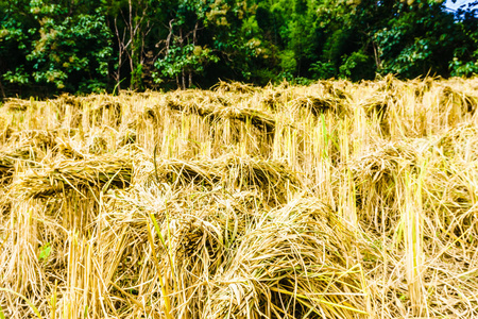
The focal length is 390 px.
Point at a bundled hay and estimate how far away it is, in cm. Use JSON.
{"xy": [231, 174], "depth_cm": 205.4}
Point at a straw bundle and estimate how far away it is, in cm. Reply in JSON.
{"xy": [77, 175], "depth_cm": 181.5}
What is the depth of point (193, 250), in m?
1.55
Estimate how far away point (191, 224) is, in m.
1.55
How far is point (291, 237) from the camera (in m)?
1.38
